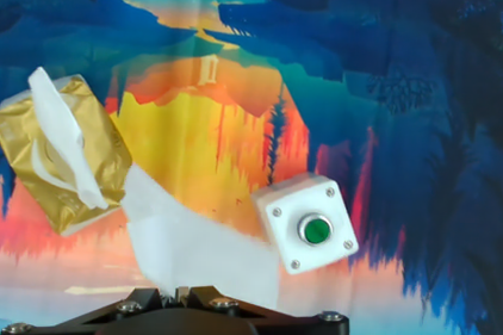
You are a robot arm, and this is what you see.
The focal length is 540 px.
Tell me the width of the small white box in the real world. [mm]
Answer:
76 mm
